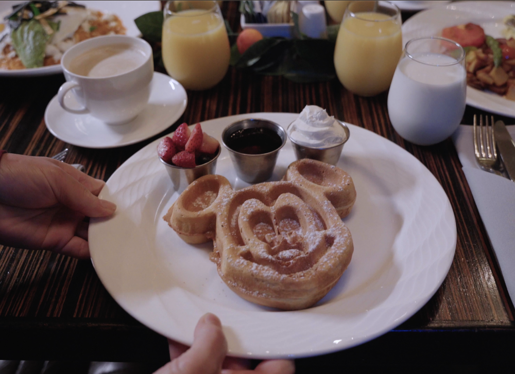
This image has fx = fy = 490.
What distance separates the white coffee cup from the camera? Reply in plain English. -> About 487mm.
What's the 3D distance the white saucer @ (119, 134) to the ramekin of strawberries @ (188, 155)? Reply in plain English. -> Just about 122mm.
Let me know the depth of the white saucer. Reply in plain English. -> Looks like 517mm.
